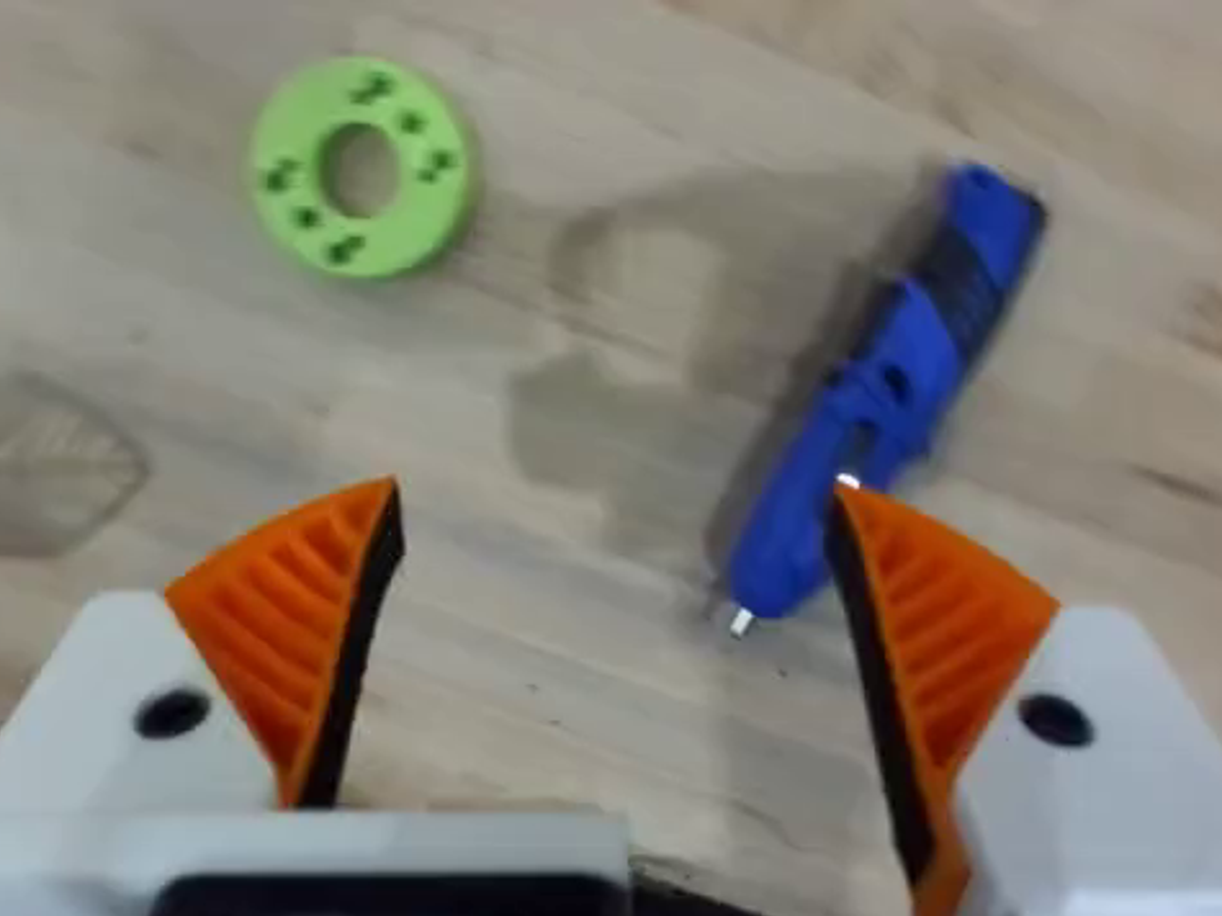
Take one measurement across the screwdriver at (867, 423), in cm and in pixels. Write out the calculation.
Physical span ~ 22.6 cm
Edge pixels: (736, 631), (1017, 188)
Span in the image = sqrt((1017 - 736)**2 + (631 - 188)**2) = 525 px
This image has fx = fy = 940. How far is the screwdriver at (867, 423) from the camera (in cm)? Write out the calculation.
Depth = focal length * physical span / span in the image = 940 * 22.6 / 525 = 40.5 cm
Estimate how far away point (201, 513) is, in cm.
43.8
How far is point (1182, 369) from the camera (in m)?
0.414
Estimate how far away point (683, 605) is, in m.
0.446
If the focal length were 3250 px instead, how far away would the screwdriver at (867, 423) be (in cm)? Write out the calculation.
Depth = focal length * physical span / span in the image = 3250 * 22.6 / 525 = 139.9 cm
